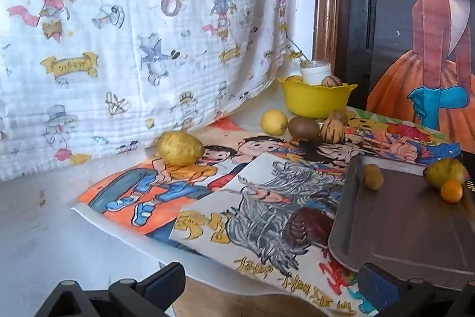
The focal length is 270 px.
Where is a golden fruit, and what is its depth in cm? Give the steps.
Location: (333, 129)
Opposite edges: (332, 118), (332, 143)
Size in the image = 143 - 118 = 25 px
Physical size ~ 5.0 cm
Distance from the camera = focal length * physical size / size in the image = 270 * 5.0 / 25 = 54.0 cm
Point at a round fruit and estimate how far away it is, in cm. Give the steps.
Location: (274, 120)
Opposite edges: (260, 122), (288, 122)
Size in the image = 288 - 260 = 28 px
Physical size ~ 5.5 cm
Distance from the camera = focal length * physical size / size in the image = 270 * 5.5 / 28 = 53.0 cm
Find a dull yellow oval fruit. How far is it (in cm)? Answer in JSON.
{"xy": [178, 148], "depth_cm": 36.6}
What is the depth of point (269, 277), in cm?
19.6
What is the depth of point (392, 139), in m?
0.551
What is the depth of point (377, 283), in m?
0.111
